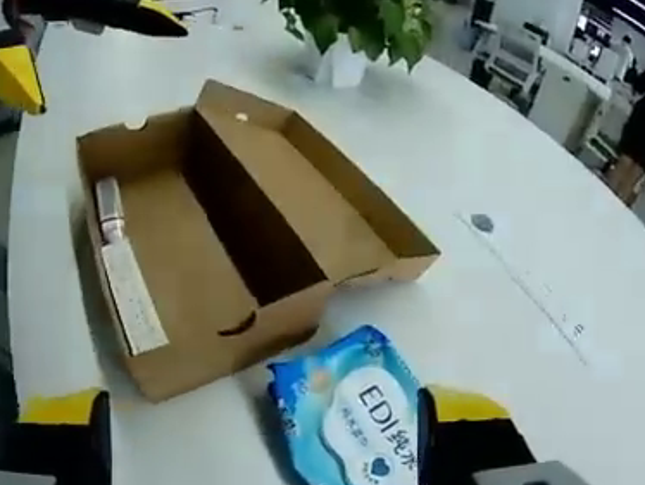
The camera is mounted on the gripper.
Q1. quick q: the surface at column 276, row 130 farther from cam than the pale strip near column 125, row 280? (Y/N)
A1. Y

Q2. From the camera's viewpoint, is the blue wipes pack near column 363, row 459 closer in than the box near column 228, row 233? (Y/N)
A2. Y

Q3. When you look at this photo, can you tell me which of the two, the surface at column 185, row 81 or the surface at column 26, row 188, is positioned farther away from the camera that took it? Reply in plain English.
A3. Probably the surface at column 185, row 81.

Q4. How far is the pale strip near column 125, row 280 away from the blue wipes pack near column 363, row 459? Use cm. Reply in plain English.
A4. My estimate is 22.6 cm.

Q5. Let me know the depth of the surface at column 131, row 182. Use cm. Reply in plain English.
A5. I'd say 41.4 cm.

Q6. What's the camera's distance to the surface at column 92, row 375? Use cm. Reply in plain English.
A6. It's 25.1 cm away.

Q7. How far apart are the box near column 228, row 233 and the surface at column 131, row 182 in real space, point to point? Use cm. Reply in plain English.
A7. It's about 15.7 cm.

